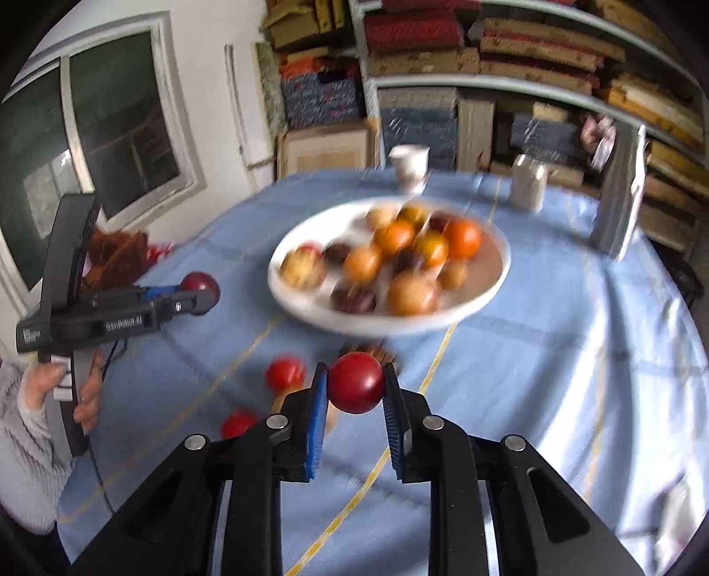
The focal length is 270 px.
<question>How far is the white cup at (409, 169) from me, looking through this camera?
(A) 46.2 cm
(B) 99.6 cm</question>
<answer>A</answer>
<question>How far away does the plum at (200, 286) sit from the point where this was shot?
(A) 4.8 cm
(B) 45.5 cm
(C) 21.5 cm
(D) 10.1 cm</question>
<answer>C</answer>
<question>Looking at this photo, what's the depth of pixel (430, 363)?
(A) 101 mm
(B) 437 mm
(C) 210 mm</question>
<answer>C</answer>
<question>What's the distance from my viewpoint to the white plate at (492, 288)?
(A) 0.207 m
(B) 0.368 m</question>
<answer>A</answer>
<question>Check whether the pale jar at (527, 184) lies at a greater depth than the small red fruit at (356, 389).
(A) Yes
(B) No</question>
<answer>A</answer>
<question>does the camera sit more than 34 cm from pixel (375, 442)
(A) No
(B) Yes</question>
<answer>A</answer>
